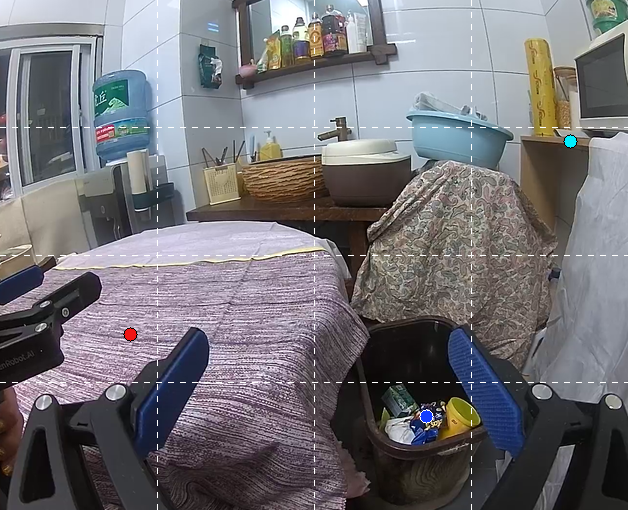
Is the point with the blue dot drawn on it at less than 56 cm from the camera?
Yes.
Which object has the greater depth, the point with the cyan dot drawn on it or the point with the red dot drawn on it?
The point with the cyan dot drawn on it.
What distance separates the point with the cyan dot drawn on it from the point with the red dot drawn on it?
Around 95.0 cm.
